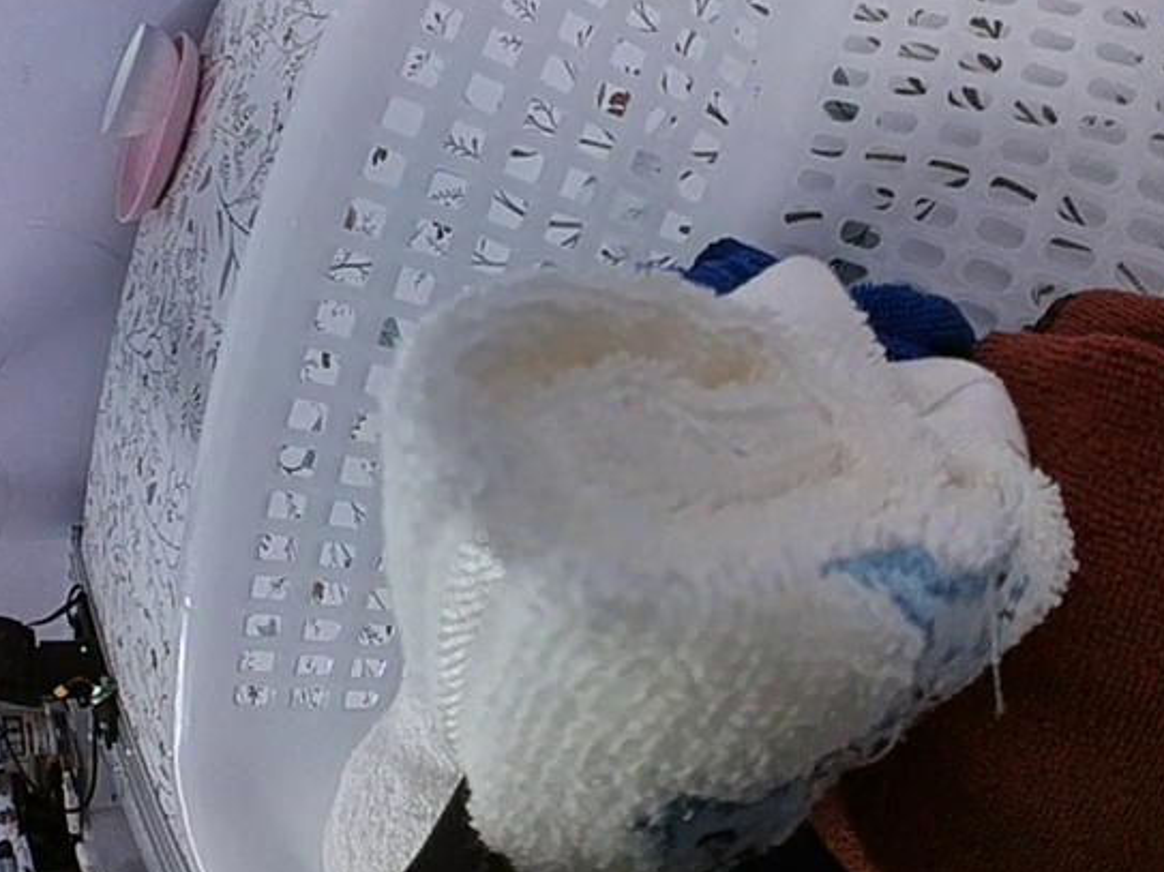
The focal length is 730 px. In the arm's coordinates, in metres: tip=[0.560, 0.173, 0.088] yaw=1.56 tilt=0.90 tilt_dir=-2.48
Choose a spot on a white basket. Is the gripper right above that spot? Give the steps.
White basket: at (997, 84)
Where the gripper would land: (823, 650)
Error right in the picture ~ 0.055 m
Error up in the picture ~ 0.119 m
Picture right, in the arm's axes = (cos(yaw), sin(yaw)) = (cos(1.56), sin(1.56)) = (0.011, 1.000)
Picture up, in the arm's axes = (-sin(yaw), cos(yaw)) = (-1.000, 0.011)
Move = error right * picture right + error up * picture up = 0.055 * (0.011, 1.000) + 0.119 * (-1.000, 0.011) = (-0.118, 0.056) m
New position = tip + move = (0.560, 0.173) + (-0.118, 0.056) = (0.442, 0.229) m
Distance to move = sqrt((-0.118)**2 + 0.056**2) = 0.131 m
Lined up (within 0.02 m)? 0.131 >= 0.02, so no
